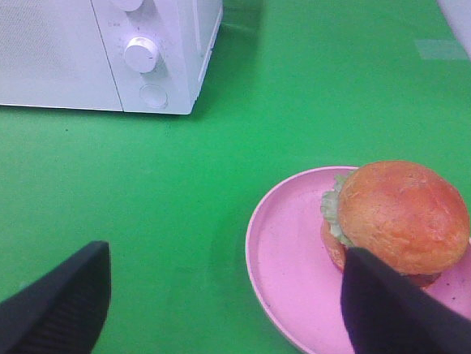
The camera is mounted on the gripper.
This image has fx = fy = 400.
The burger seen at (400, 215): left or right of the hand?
Right, judging by the image.
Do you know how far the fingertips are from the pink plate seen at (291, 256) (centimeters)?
The pink plate seen at (291, 256) is 28.6 centimeters away.
